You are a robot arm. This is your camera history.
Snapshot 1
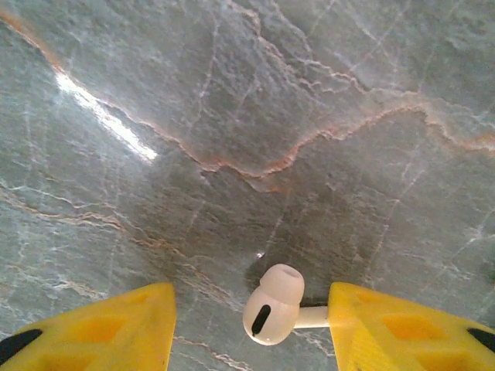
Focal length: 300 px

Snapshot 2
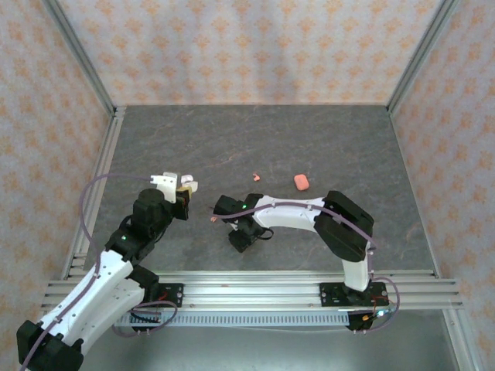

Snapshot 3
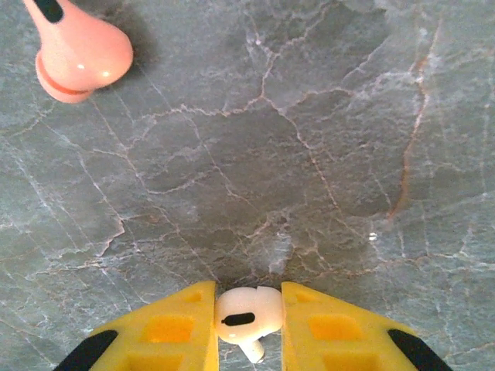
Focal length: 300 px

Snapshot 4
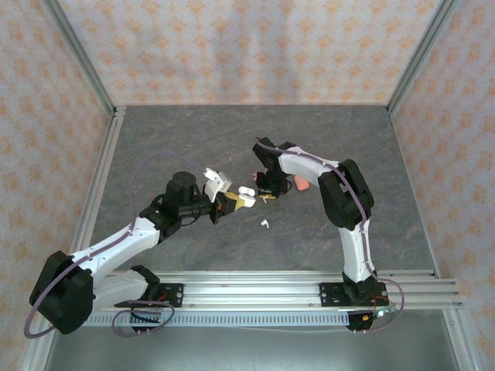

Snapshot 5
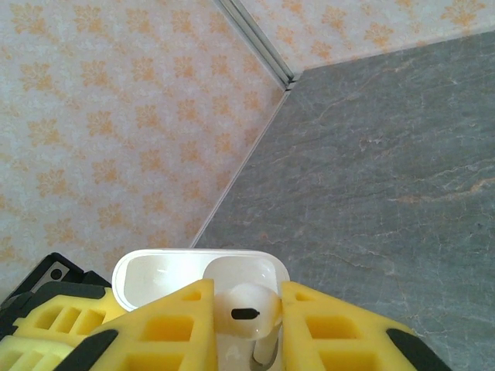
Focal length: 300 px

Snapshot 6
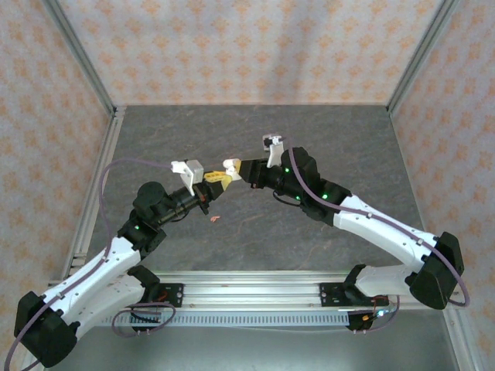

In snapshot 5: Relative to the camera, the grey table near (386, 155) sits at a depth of forty-six centimetres.
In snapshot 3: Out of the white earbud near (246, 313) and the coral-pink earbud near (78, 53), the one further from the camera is the white earbud.
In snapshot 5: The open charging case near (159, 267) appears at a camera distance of eleven centimetres.
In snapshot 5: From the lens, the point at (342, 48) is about sixty-six centimetres away.
